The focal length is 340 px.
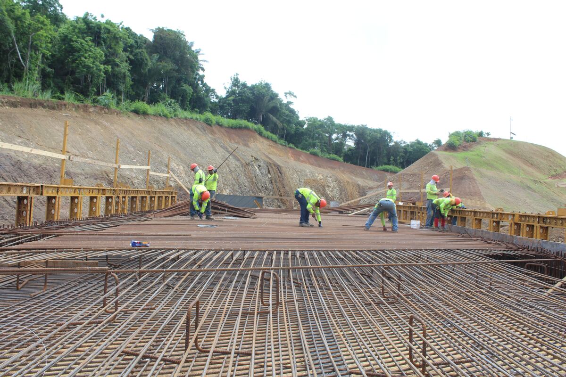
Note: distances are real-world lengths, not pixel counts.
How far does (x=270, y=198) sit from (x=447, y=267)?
22.3 metres

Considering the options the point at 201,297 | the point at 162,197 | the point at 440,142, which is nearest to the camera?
the point at 201,297

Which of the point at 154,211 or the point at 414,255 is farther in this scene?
the point at 154,211

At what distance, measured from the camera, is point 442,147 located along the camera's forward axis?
36688 millimetres

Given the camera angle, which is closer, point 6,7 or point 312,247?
point 312,247

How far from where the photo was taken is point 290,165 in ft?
108

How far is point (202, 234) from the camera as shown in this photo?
584 centimetres

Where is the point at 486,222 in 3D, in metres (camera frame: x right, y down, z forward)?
(10.62, 1.78, 17.84)

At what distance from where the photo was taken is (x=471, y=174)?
79.7 ft

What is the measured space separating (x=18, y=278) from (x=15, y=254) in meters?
0.66

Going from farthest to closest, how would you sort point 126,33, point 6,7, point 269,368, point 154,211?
point 126,33
point 6,7
point 154,211
point 269,368

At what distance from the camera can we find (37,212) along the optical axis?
12.3 m

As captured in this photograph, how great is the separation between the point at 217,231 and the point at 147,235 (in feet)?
4.82

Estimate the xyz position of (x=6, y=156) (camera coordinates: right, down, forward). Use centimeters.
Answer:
(-1040, -122, 1288)

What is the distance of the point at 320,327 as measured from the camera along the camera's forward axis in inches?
106

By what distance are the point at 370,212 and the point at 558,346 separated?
15.1 m

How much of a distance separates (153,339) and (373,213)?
22.1 feet

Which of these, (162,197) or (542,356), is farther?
(162,197)

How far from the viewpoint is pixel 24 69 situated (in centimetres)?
1970

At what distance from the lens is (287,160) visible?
34.1 m

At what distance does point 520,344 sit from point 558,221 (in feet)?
18.3

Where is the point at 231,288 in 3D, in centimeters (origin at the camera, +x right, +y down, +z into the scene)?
(-49, 96, 328)

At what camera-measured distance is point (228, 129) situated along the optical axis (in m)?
31.3
